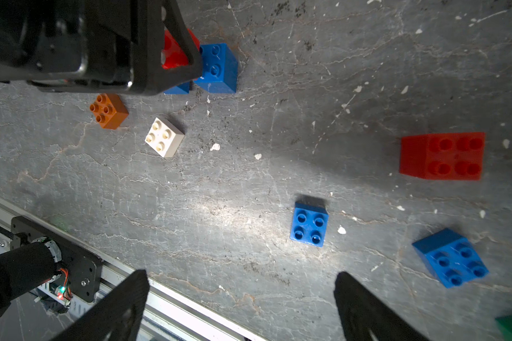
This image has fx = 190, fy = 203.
**Question:** To pass between the white brick at pixel (163, 139) and the small blue brick at pixel (453, 263) without going around either, which side of the white brick at pixel (163, 139) should the fingers skim past, right or left?
**Answer:** Right

**Question:** A curtain drawn sideways across the camera's view hides the orange-brown brick at pixel (108, 109) sooner than the small blue brick at pixel (453, 263). Was it drawn from the left or right?
**Answer:** Left

**Question:** If the camera were focused on the orange-brown brick at pixel (108, 109), would switching to the small blue brick at pixel (453, 263) mean focusing farther away?
**Answer:** No

